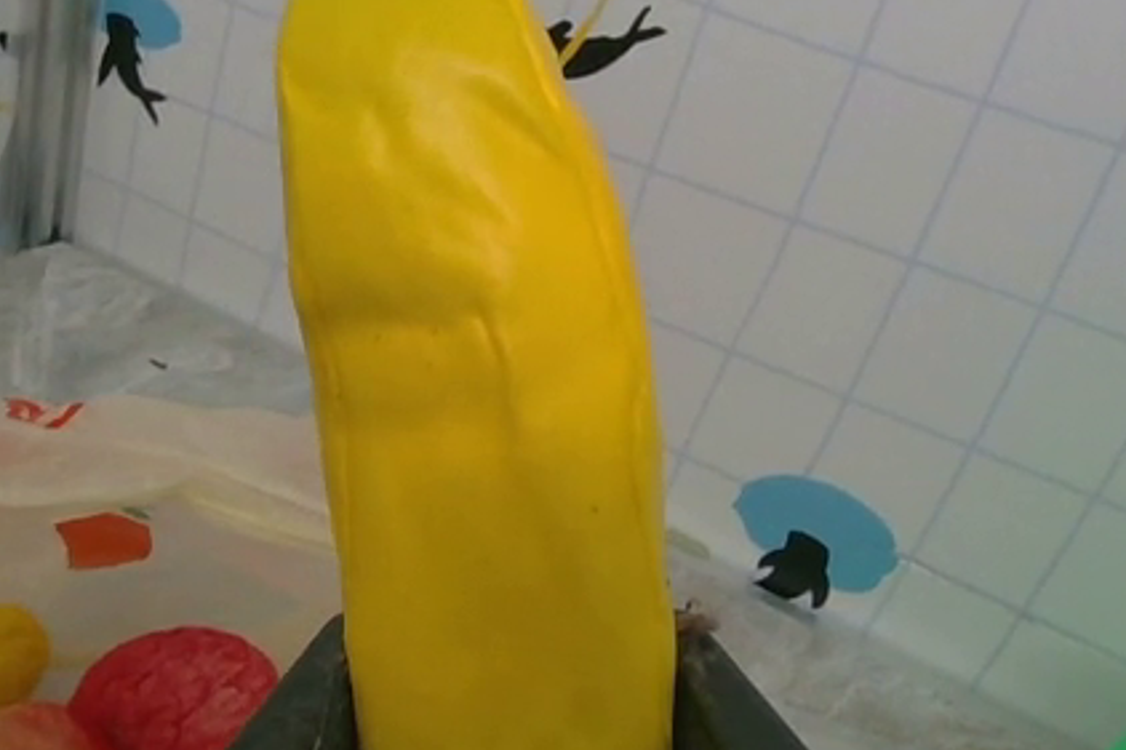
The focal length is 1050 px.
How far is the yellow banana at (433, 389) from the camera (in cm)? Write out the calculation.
Real size ≈ 2.5 cm
Edges: (316, 401), (650, 368)
Size in the image = sqrt((650 - 316)^2 + (401 - 368)^2) = 336 px
Depth = focal length * real size / size in the image = 1050 * 2.5 / 336 = 7.8 cm
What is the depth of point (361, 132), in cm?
7.5
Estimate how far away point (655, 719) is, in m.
0.075
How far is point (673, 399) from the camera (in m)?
0.599
